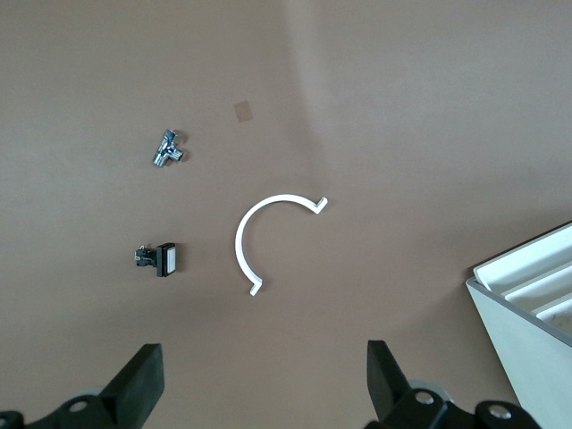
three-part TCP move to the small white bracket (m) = 0.02 right; 0.06 up; 0.40 forward
